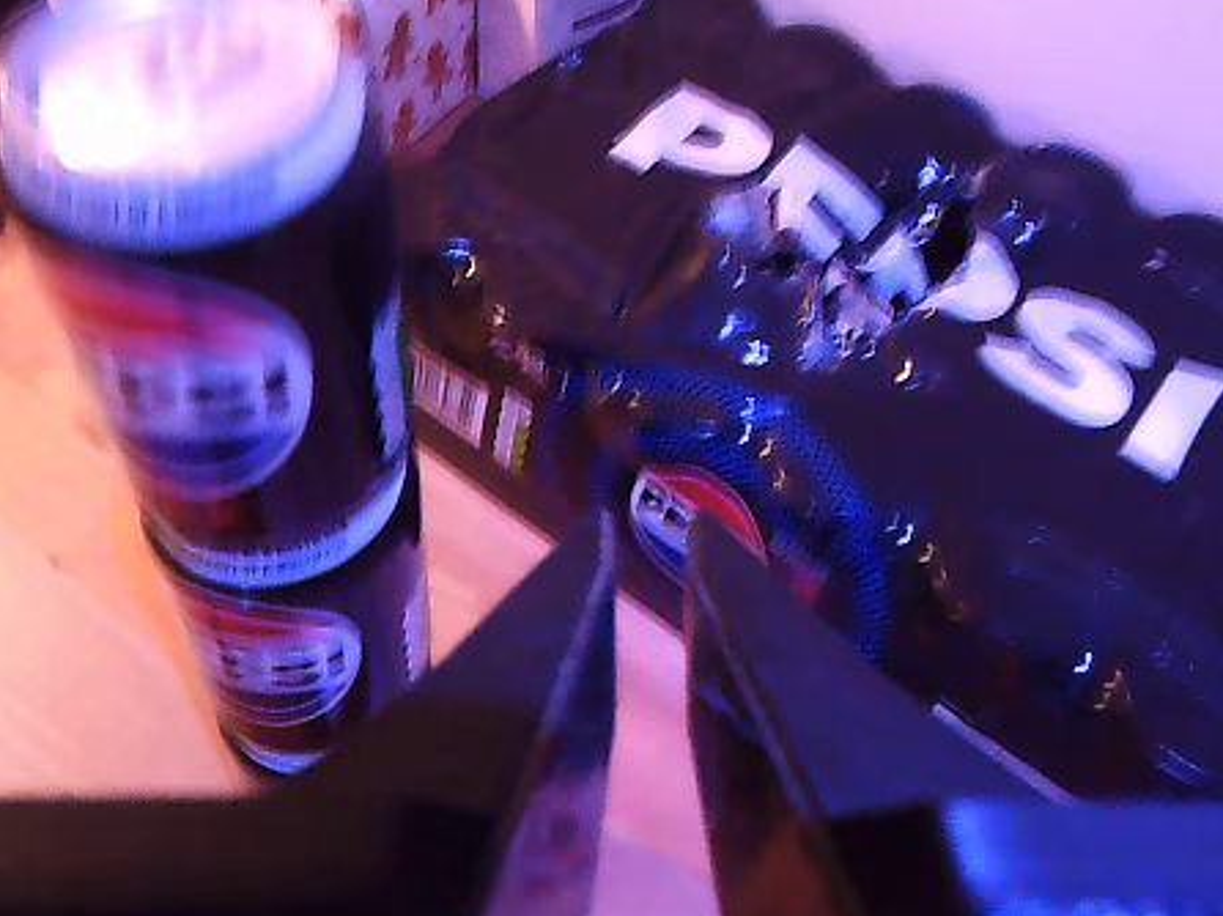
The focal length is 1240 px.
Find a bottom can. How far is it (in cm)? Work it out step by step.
Pixel: (303, 659)
Edge pixels: (198, 659), (426, 597)
Span in pixels = sqrt((426 - 198)**2 + (659 - 597)**2) = 236 px
True span ~ 5.8 cm
Distance from the camera = focal length * true span / span in pixels = 1240 * 5.8 / 236 = 30.5 cm
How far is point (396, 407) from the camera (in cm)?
27.0
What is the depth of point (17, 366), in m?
0.571
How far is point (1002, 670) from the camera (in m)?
0.398
